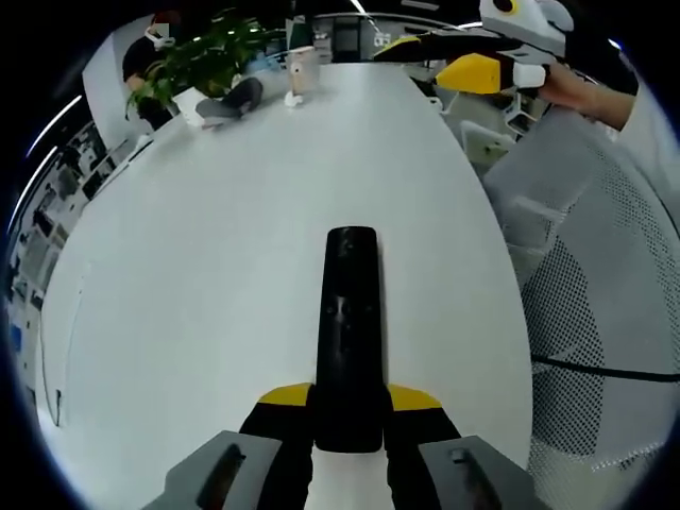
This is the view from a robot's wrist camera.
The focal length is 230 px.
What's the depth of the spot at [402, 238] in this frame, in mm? The camera is 186 mm from the spot at [402, 238].
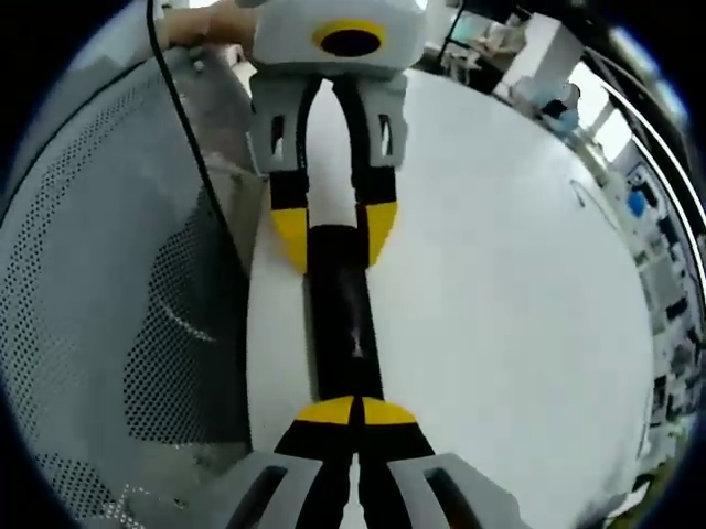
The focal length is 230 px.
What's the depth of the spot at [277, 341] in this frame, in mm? The camera is 142 mm from the spot at [277, 341].
